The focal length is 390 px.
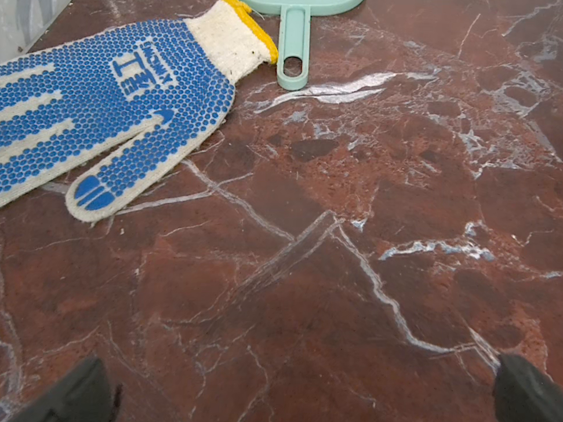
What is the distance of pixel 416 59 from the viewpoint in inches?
10.16

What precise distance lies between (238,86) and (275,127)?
4.2cm

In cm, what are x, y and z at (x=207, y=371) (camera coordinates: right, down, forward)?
(-2.9, 5.9, 16.9)

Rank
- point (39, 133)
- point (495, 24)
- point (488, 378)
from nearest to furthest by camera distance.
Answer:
point (488, 378)
point (39, 133)
point (495, 24)

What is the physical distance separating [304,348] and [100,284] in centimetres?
9.6

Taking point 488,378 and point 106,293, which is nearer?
point 488,378

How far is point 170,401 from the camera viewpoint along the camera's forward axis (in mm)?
165

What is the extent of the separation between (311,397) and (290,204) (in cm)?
8.3

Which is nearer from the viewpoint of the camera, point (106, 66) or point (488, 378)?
point (488, 378)

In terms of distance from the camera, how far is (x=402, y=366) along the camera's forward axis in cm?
16.7

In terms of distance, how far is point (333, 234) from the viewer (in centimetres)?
19.6

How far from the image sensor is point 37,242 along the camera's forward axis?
199 mm

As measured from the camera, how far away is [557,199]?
0.661 ft

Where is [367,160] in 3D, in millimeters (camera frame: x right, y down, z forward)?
(49, -27, 217)

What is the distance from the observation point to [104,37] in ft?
0.876

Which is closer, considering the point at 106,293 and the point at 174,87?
the point at 106,293

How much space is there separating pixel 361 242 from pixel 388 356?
0.049 m

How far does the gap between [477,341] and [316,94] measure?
155 millimetres

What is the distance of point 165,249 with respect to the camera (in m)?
0.195

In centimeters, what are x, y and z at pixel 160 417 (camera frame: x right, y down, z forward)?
(-4.5, 7.2, 16.2)

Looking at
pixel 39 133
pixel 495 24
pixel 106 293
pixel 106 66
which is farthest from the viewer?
pixel 495 24

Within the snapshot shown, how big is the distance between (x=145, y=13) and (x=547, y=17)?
31.6 cm

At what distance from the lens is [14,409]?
0.166 metres
